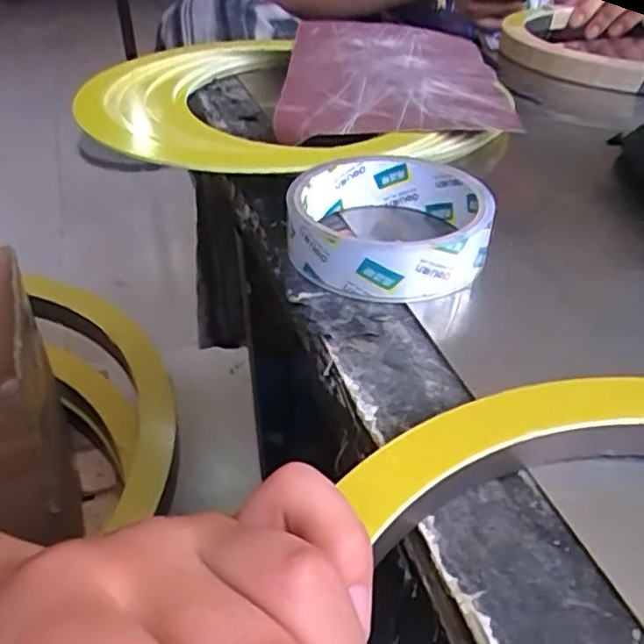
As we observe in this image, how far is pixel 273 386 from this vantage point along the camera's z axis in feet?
1.807

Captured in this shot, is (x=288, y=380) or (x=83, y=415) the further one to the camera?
(x=83, y=415)

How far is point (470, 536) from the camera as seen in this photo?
0.597 feet

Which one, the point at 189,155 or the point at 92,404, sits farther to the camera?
the point at 92,404

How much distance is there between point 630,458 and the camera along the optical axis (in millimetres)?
201

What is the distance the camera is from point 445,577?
0.563 feet

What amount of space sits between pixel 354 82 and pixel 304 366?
21.1 cm

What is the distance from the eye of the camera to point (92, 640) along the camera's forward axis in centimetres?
11.1

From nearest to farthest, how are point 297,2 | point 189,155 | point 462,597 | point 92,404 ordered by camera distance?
1. point 462,597
2. point 189,155
3. point 297,2
4. point 92,404

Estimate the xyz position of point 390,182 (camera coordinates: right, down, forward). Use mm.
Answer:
(34, -69, 324)

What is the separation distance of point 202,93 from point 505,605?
15.56 inches

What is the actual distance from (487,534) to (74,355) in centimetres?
101.0

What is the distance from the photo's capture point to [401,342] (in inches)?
9.91

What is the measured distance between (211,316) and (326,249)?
1.547ft

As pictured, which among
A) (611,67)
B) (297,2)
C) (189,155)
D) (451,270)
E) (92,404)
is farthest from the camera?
(92,404)

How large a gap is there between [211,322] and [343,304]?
47.2 centimetres

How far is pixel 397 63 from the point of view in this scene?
1.472 feet

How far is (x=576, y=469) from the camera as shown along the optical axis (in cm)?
20.2

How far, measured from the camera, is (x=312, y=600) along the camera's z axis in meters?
0.124

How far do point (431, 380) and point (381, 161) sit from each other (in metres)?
0.133

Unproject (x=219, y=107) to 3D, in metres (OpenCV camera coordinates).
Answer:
(-0.069, -0.144, 0.442)

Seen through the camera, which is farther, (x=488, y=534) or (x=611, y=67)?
(x=611, y=67)

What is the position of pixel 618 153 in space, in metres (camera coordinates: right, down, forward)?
(0.177, -0.100, 0.390)
